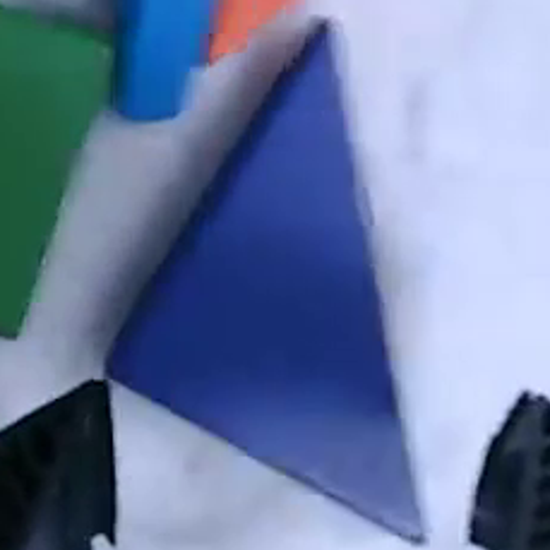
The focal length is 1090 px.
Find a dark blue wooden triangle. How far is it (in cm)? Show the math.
Location: (272, 306)
Edges: (120, 326), (375, 282)
Apparent span = sqrt((375 - 120)^2 + (326 - 282)^2) = 259 px
Physical span: about 3.2 cm
Depth = focal length * physical span / apparent span = 1090 * 3.2 / 259 = 13.5 cm
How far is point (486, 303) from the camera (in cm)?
14.0
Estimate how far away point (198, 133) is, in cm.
13.3
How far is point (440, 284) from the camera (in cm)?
13.9
